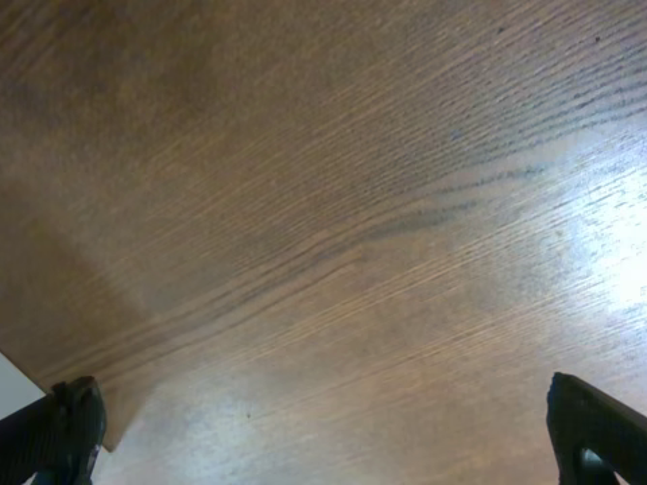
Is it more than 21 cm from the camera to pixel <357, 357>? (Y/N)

Y

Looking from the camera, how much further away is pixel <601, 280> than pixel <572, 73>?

4.5 cm, approximately.

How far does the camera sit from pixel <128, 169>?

Looks like 22.4 cm.

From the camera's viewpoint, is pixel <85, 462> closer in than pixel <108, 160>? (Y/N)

Y

